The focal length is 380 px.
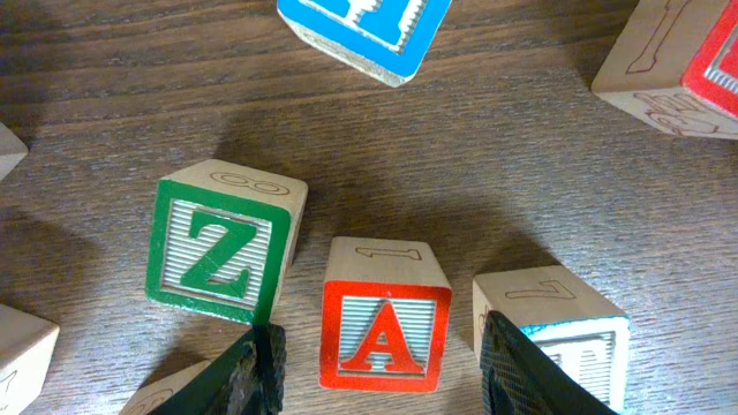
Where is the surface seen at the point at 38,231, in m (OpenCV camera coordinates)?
(-0.102, 0.007, 0.114)

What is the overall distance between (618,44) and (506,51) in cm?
3.0

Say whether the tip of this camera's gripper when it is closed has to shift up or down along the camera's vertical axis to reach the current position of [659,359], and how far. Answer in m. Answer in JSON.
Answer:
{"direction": "down", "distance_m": 0.020}

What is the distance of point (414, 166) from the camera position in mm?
113

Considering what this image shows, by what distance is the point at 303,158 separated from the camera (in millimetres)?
111

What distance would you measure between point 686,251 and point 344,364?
11.7 centimetres

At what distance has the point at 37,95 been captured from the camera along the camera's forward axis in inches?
4.10

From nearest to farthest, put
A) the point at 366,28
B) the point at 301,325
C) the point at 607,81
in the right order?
the point at 366,28
the point at 607,81
the point at 301,325

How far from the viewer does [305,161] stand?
11.1 cm

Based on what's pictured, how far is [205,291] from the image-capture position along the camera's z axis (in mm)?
88

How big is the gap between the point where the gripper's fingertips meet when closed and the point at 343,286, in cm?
1.8

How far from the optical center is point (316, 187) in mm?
113

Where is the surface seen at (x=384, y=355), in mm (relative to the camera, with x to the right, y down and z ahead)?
(4, 36, 92)

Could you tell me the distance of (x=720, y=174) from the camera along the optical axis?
0.381 feet

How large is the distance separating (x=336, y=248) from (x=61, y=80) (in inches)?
3.55

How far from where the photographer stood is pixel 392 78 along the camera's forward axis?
85 millimetres

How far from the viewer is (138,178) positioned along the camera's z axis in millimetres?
111

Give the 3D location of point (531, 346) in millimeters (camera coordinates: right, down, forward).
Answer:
(31, 27, 73)

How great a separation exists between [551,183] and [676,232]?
0.046 m

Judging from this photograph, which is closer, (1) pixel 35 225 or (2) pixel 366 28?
(2) pixel 366 28

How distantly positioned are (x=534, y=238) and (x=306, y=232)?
7.2 cm

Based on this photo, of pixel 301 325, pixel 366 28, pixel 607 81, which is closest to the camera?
pixel 366 28

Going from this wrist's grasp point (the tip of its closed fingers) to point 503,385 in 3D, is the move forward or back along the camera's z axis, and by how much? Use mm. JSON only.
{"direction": "back", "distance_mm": 29}

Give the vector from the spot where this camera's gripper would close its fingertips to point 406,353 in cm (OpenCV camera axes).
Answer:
(1.0, 0.2, -0.3)

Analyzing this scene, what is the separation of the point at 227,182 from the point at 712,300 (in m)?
0.161

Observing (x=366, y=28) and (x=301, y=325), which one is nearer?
(x=366, y=28)

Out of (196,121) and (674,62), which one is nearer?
(674,62)
